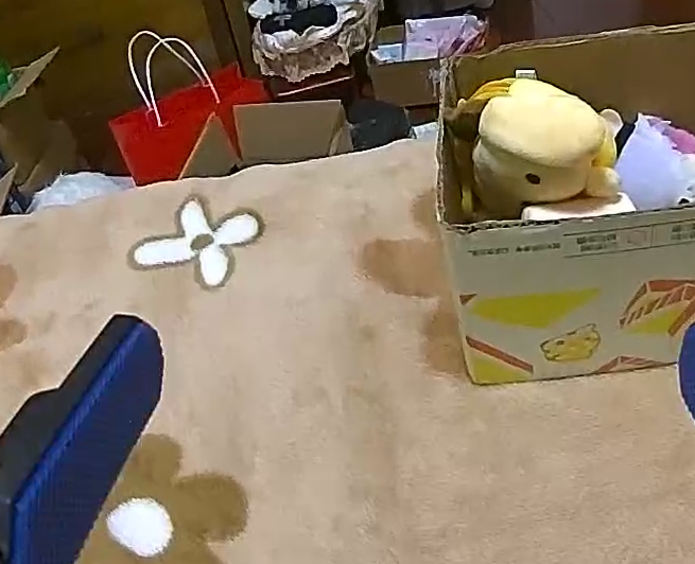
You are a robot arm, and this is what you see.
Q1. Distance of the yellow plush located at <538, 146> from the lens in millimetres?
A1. I'd say 250mm.

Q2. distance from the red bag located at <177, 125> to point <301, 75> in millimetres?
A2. Best guess: 433mm.

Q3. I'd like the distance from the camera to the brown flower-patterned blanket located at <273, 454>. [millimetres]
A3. Maybe 320mm.

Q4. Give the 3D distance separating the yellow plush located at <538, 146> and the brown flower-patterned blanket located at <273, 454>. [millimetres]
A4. I get 193mm.

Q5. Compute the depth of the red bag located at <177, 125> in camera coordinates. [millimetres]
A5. Somewhere near 878mm.

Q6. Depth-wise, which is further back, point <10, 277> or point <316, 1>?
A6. Point <316, 1>.

